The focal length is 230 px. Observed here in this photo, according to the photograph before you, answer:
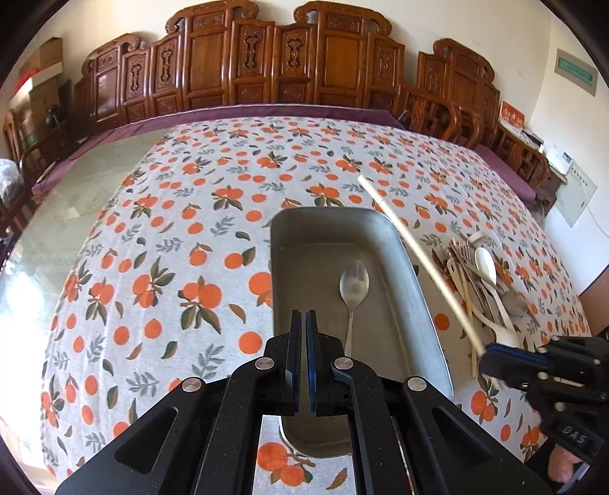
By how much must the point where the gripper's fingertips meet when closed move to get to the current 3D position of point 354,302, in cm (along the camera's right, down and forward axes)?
(4.9, 0.8, 9.3)

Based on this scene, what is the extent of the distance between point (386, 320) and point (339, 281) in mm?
62

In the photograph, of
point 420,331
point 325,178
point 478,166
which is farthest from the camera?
point 478,166

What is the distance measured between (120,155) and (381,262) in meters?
0.643

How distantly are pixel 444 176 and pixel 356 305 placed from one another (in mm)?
403

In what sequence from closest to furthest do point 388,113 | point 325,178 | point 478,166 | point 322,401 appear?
point 322,401
point 325,178
point 478,166
point 388,113

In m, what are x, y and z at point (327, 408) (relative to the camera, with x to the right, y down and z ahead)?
(0.007, 0.048, 0.064)

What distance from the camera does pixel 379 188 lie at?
358mm

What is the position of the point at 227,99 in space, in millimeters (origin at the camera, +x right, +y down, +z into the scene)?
(-402, -842, 976)

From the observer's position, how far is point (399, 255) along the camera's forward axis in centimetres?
21.1

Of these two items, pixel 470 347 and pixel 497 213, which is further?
pixel 497 213

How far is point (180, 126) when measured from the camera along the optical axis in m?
0.508

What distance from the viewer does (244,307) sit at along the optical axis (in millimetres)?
216

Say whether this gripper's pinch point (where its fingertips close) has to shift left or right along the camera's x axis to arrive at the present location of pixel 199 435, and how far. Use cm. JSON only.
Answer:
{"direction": "left", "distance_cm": 3.1}

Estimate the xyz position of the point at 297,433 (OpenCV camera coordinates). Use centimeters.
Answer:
(-0.6, 13.8, 14.8)

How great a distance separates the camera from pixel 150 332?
0.187 m

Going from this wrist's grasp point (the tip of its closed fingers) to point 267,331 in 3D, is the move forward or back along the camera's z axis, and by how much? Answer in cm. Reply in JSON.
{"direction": "forward", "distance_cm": 7.2}

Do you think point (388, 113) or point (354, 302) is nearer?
point (354, 302)

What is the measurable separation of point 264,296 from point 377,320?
0.112m

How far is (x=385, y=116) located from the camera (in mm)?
982

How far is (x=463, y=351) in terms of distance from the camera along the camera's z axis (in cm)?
19.6

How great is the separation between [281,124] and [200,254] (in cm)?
42.4

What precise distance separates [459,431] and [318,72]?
134.0 centimetres

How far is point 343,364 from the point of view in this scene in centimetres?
7.7

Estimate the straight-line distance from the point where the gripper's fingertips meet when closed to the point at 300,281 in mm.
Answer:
105

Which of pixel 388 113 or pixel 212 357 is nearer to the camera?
pixel 212 357

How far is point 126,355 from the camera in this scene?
6.56 inches
